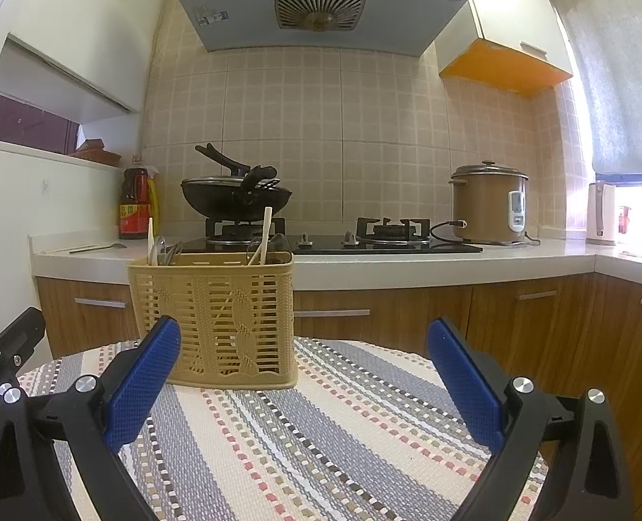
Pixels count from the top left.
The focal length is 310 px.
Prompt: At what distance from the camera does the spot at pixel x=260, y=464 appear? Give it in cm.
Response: around 20.5 cm

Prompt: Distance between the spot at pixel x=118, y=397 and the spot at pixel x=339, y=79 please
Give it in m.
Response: around 1.215 m

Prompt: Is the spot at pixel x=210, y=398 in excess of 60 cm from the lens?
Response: nope

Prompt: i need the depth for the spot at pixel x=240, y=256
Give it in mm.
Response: around 355 mm

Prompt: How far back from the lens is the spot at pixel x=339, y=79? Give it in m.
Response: around 1.026 m

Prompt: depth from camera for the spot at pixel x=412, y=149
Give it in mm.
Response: around 1091 mm

